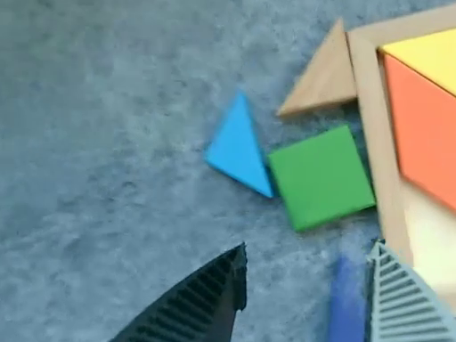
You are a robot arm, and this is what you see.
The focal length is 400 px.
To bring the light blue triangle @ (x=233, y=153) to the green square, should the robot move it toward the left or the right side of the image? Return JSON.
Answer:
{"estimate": "right"}
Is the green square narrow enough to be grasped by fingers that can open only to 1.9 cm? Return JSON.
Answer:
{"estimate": false}
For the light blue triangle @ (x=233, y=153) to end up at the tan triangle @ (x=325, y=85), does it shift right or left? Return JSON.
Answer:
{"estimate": "right"}
